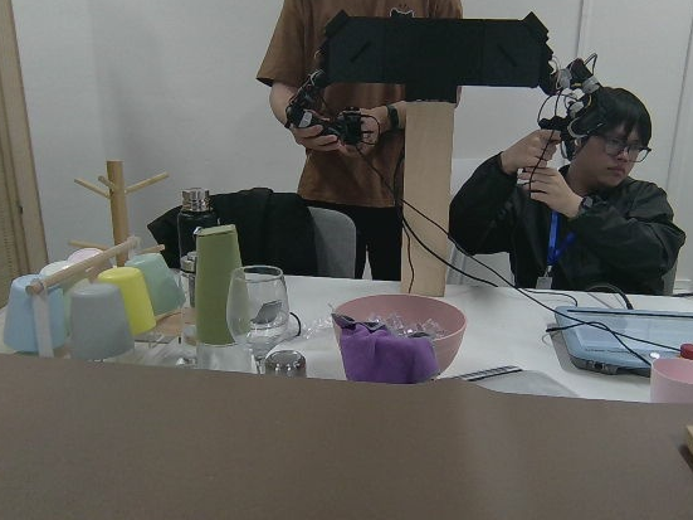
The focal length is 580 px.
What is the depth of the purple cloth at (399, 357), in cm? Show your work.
True size: about 12.9 cm
Edge pixels: (340, 347), (438, 365)
Size in the image = sqrt((438 - 340)^2 + (365 - 347)^2) = 100 px
Depth = focal length * true size / size in the image = 580 * 12.9 / 100 = 74.8 cm
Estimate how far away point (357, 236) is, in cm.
157.9
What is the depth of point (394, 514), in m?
0.438
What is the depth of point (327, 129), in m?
1.424
